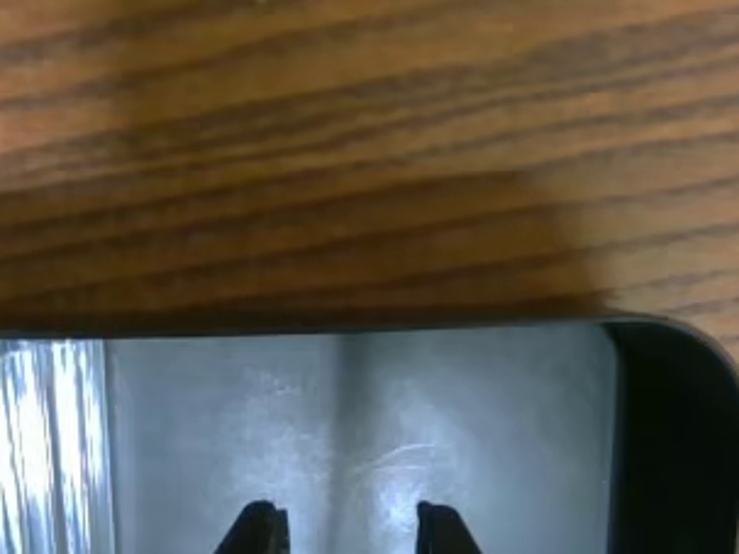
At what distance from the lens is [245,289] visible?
17.5 cm

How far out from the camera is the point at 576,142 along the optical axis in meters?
0.172

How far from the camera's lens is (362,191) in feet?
0.565

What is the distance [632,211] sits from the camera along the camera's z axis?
0.571ft

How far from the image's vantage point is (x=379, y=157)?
0.561 feet

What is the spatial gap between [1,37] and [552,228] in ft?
0.407

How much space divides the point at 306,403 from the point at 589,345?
6.4cm

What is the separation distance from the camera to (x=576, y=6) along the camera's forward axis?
167 mm

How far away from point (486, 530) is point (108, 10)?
142mm

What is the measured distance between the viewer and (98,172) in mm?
172

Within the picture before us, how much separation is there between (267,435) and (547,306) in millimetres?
69

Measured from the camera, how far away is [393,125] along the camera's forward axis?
170 millimetres

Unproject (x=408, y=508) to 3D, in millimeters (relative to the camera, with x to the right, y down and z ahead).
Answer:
(9, 54, 183)

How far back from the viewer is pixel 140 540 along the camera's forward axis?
0.604 ft

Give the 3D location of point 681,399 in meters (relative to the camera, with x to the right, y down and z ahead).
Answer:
(0.061, 0.024, 0.156)

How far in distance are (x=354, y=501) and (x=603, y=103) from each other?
104 millimetres

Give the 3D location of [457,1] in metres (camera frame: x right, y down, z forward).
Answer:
(0.018, -0.057, 0.167)

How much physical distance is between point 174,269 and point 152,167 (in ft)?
0.074
